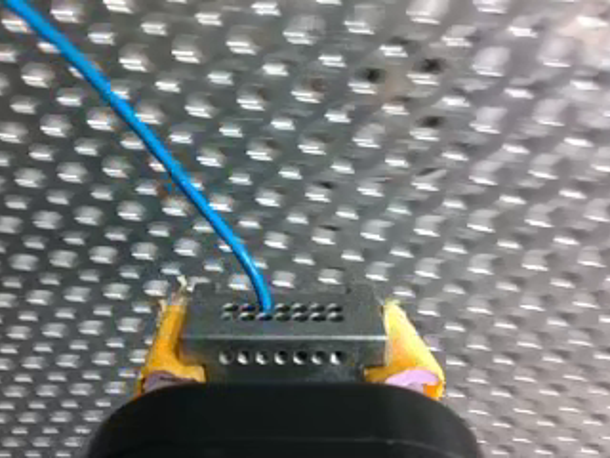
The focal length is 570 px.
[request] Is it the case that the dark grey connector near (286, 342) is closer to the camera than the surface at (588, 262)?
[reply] Yes
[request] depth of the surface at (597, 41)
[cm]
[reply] I'd say 18.9 cm.
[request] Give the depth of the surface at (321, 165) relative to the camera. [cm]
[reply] Estimated at 21.9 cm.
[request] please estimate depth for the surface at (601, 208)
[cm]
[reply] The surface at (601, 208) sits about 21.8 cm away.
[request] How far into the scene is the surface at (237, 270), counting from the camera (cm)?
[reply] Roughly 24.8 cm from the viewpoint.
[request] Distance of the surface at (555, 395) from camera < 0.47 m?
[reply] Yes
